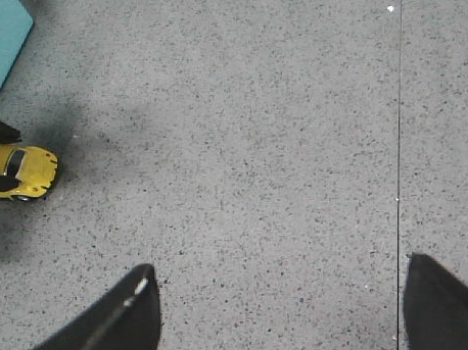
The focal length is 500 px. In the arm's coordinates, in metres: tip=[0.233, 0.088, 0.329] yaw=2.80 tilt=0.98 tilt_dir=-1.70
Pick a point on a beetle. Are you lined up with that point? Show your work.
Beetle: at (5, 172)
Where the gripper would land if lowered straight down: below the picture
Offset right in the picture ≈ -0.289 m
Offset up in the picture ≈ 0.186 m
Picture right, in the arm's axes = (cos(yaw), sin(yaw)) = (cos(2.80), sin(2.80)) = (-0.942, 0.335)
Picture up, in the arm's axes = (-sin(yaw), cos(yaw)) = (-0.335, -0.942)
Move = offset right × picture right + offset up × picture up = -0.289 × (-0.942, 0.335) + 0.186 × (-0.335, -0.942) = (0.210, -0.272) m
Target = tip + move = (0.233, 0.088) + (0.210, -0.272) = (0.443, -0.184) m
Distance to move = √(0.210² + (-0.272)²) = 0.344 m
Lined up (within 0.02 m)? 0.344 ≥ 0.02, so no
